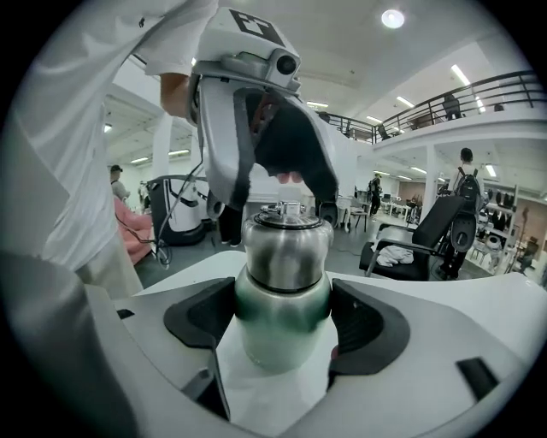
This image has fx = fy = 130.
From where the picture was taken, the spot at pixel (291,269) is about 6.0 cm away.
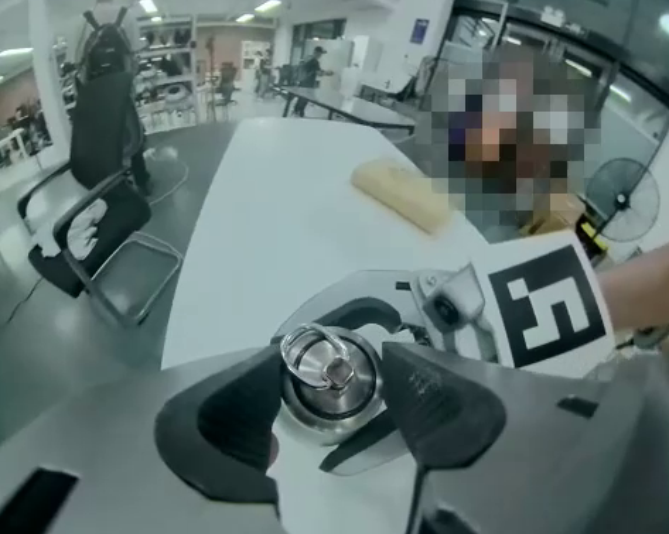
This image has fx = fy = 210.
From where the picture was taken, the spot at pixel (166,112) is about 245.5 cm away.
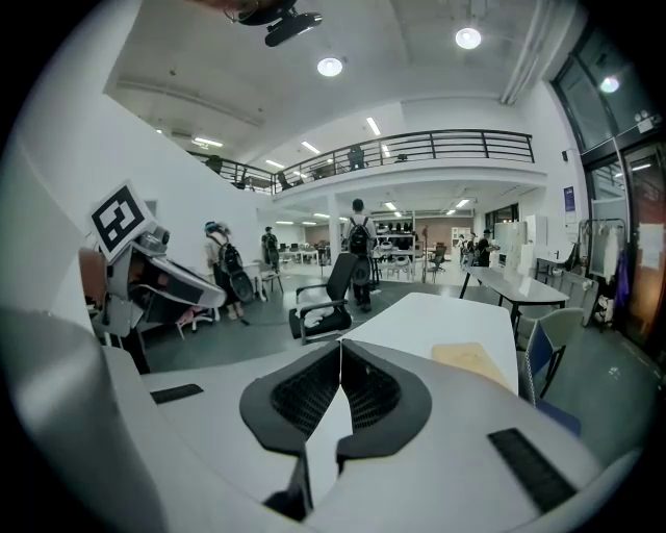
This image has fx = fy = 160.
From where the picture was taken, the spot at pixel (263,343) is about 181.7 cm away.
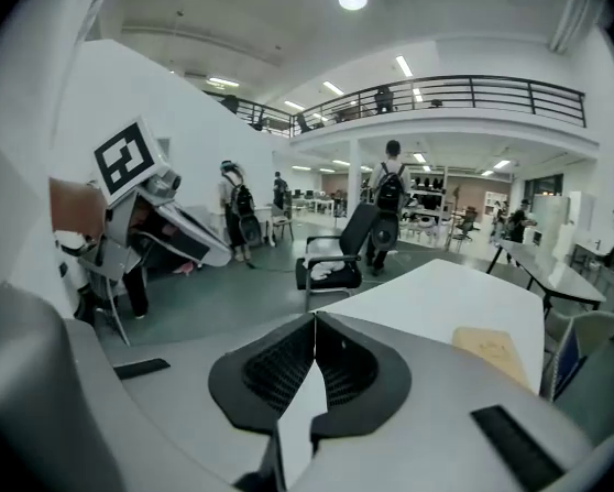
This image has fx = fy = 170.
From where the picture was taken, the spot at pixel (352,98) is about 390.6 cm away.
